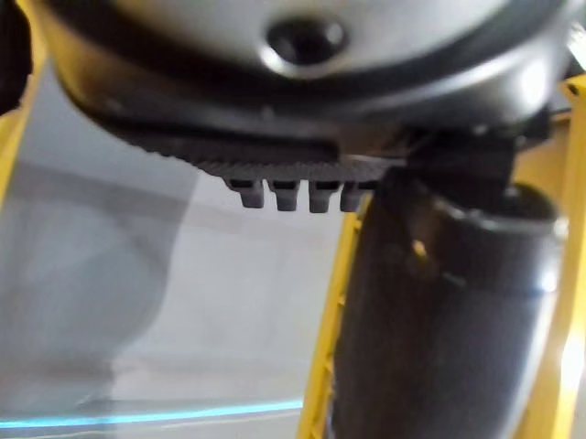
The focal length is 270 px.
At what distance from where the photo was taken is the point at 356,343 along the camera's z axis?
0.198 feet

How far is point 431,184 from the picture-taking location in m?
0.05

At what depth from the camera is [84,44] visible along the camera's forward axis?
4.3 cm

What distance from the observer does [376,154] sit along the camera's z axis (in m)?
0.06

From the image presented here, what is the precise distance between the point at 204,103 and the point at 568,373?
0.25 metres

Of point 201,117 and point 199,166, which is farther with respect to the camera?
point 199,166

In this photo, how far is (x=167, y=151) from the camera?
0.06 meters

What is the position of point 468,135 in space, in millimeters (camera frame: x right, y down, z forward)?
(30, -18, 51)

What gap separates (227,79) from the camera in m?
0.05

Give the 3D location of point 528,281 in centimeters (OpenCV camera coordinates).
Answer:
(3.7, 0.8, 4.5)

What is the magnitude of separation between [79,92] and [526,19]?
7.7 centimetres

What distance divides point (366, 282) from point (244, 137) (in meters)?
0.04

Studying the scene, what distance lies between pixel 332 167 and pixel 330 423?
6.4 cm

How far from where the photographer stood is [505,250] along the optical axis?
0.04m

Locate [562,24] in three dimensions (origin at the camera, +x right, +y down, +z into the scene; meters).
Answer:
(0.043, -0.035, 0.044)

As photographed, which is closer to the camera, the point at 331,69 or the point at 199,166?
the point at 331,69

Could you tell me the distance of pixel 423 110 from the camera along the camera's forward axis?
0.05 meters

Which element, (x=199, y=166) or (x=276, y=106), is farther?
(x=199, y=166)

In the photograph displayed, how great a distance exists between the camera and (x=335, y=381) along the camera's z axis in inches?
2.68

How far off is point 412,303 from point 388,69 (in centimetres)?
4.1
